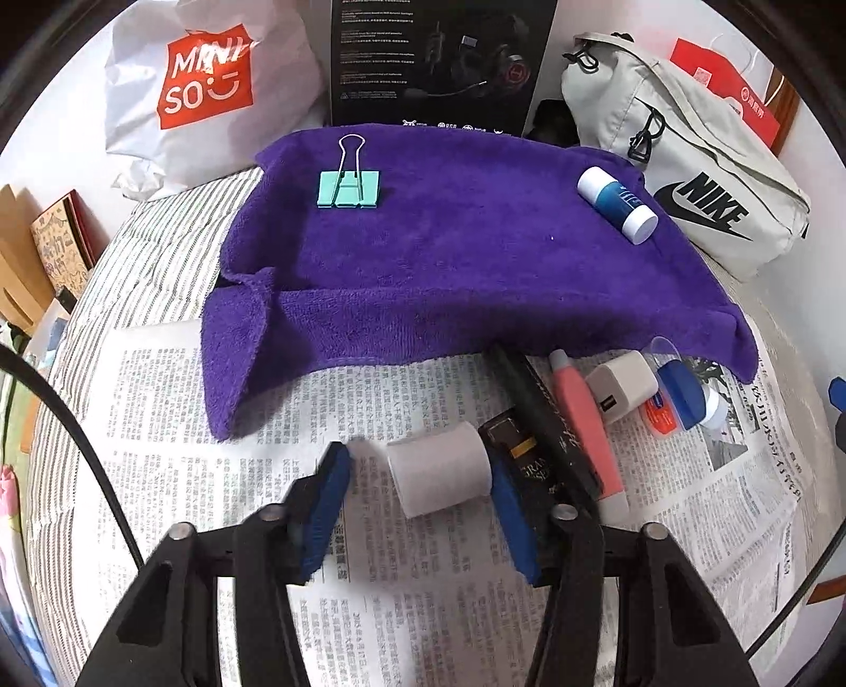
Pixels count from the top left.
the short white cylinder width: 3.3 cm
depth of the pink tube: 13.1 cm
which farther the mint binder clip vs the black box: the mint binder clip
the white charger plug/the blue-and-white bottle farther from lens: the blue-and-white bottle
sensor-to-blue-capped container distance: 11.8 cm
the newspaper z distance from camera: 11.5 cm
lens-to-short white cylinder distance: 10.4 cm
